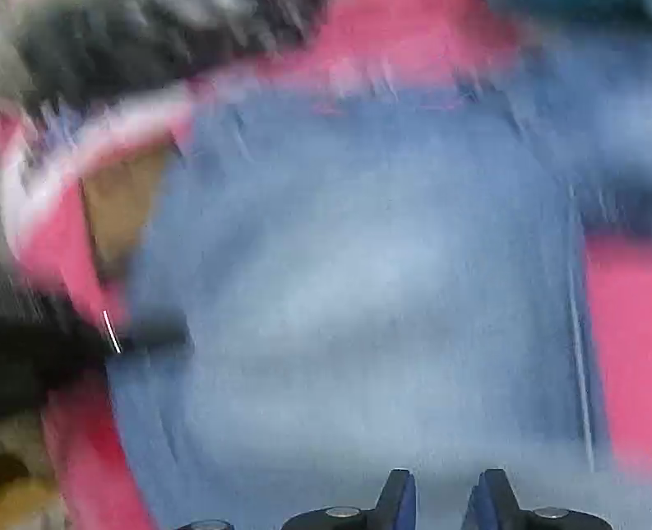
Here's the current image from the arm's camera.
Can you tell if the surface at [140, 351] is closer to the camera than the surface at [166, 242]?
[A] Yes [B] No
A
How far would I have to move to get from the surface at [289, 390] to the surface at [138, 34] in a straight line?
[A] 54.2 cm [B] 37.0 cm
B
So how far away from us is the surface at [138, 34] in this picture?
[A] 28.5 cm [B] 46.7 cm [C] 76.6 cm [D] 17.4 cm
B
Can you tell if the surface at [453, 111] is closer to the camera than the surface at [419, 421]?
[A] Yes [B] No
B
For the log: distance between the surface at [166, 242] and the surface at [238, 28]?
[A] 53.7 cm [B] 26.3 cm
B
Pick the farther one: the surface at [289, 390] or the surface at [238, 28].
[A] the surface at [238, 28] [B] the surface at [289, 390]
A
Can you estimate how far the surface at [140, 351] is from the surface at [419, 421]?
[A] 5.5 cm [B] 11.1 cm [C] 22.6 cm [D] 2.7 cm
B
